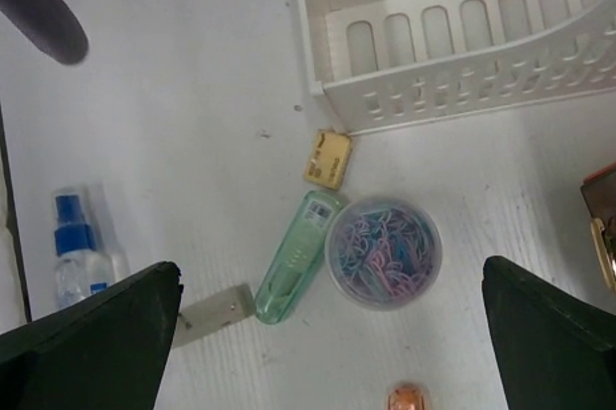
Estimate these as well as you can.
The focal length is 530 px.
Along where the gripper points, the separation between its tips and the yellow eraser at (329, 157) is 6 in.
